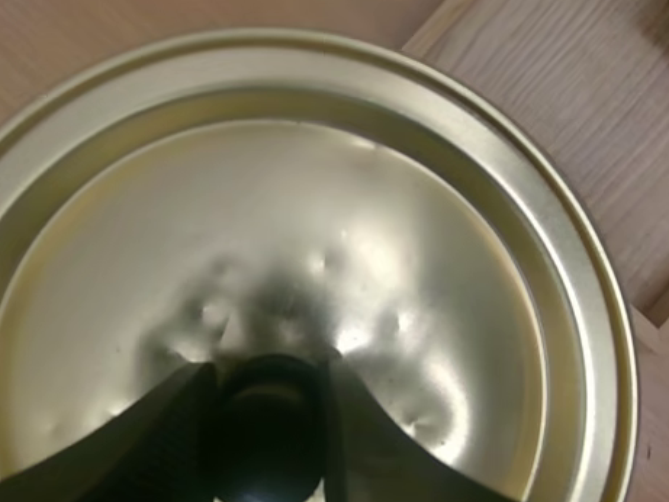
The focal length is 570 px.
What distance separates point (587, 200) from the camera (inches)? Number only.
9.5

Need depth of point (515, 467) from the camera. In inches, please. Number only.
5.8

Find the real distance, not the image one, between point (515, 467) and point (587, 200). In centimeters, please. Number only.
13.7

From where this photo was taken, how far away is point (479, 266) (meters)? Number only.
0.146

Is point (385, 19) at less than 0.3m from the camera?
yes

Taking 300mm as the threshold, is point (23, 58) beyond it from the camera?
no

